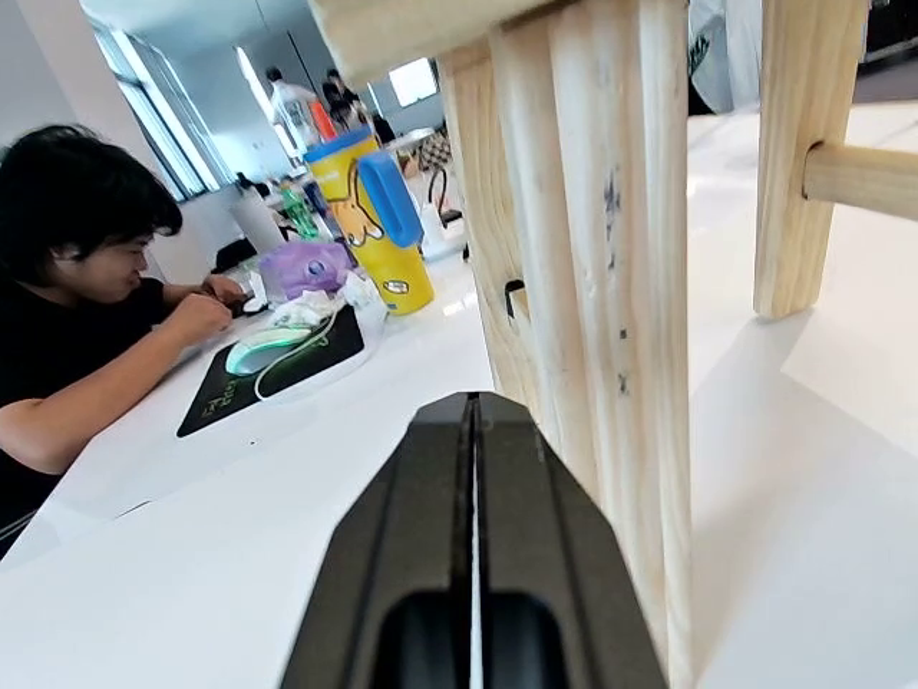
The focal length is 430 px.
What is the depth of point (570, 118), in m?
0.082
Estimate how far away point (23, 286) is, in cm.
68.5
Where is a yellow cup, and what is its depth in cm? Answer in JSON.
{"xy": [396, 272], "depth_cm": 55.2}
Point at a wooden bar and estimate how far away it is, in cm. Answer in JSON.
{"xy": [865, 178], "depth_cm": 20.8}
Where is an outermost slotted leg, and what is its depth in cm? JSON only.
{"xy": [811, 36], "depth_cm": 20.8}
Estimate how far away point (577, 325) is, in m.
0.101
